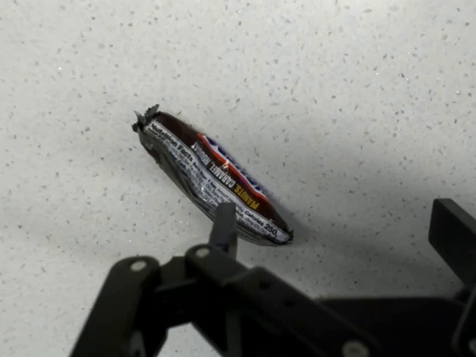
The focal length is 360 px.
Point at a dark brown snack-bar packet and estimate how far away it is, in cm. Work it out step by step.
Pixel: (214, 181)
Edge pixels: (145, 112), (277, 244)
Size in pixels = √((277 - 145)² + (244 - 112)²) = 187 px
Physical size ≈ 11.7 cm
Depth = focal length × physical size / size in pixels = 360 × 11.7 / 187 = 22.5 cm
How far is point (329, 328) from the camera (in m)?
0.07
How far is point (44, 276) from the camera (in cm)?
28.2
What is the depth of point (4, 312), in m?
0.29
